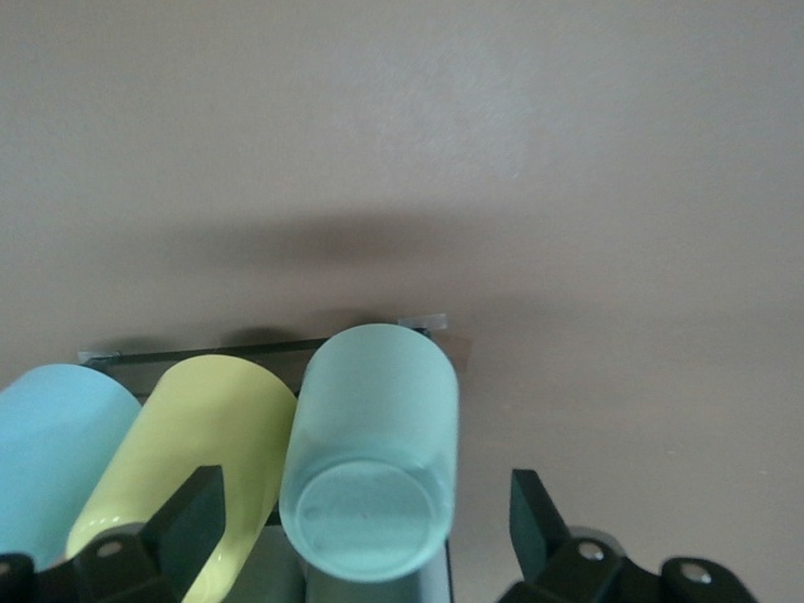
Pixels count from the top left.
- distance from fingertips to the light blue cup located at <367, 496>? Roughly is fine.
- 1 centimeter, roughly.
